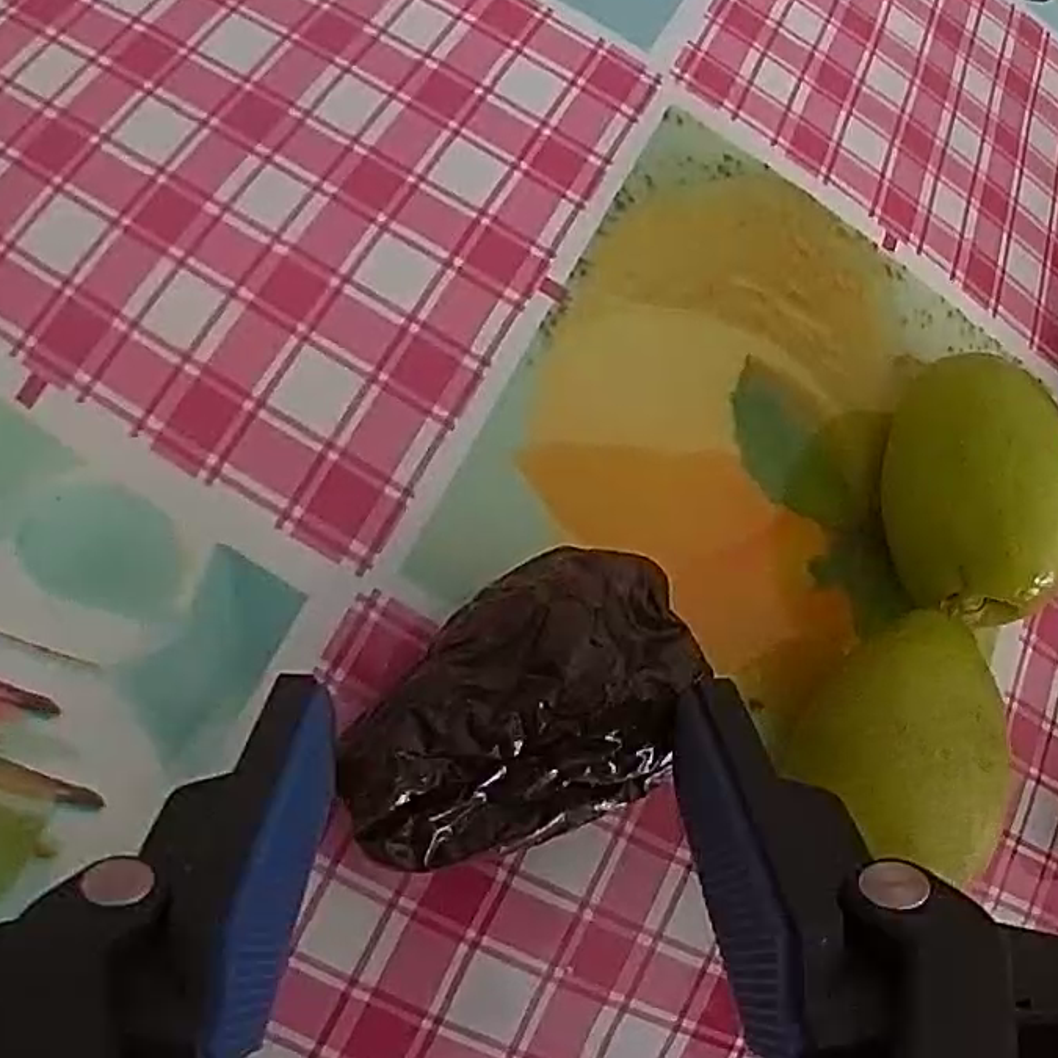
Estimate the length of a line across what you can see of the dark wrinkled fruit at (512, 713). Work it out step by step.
Real span ≈ 3.5 cm
Edges: (461, 607), (569, 832)
Apparent span = √((569 - 461)² + (832 - 607)²) = 250 px
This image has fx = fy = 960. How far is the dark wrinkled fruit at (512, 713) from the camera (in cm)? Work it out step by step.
Depth = focal length · real span / apparent span = 960 · 3.5 / 250 = 13.4 cm
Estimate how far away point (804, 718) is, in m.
0.14
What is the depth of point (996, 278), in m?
0.21
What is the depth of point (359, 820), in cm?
12.4
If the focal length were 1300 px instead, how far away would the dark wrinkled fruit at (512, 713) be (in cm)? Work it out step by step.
Depth = focal length · real span / apparent span = 1300 · 3.5 / 250 = 18.2 cm
